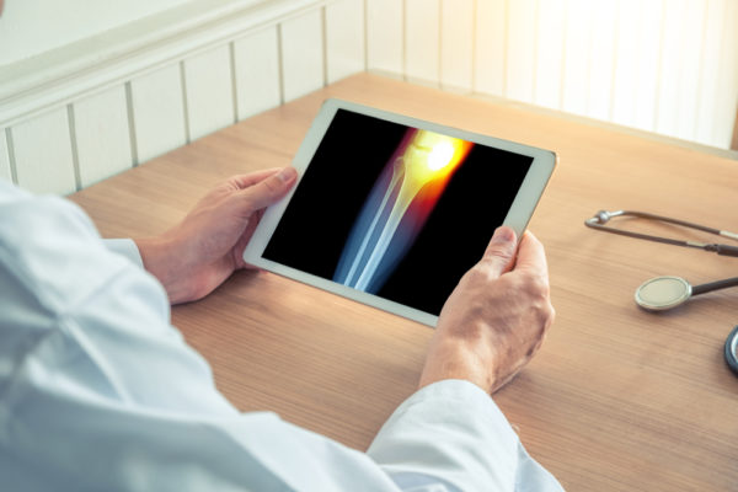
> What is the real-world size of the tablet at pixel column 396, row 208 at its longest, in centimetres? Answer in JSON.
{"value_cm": 24.5}
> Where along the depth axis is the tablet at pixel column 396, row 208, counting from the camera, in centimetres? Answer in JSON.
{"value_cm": 106.6}
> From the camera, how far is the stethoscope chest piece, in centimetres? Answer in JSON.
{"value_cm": 108.6}
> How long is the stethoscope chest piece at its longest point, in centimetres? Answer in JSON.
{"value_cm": 4.4}
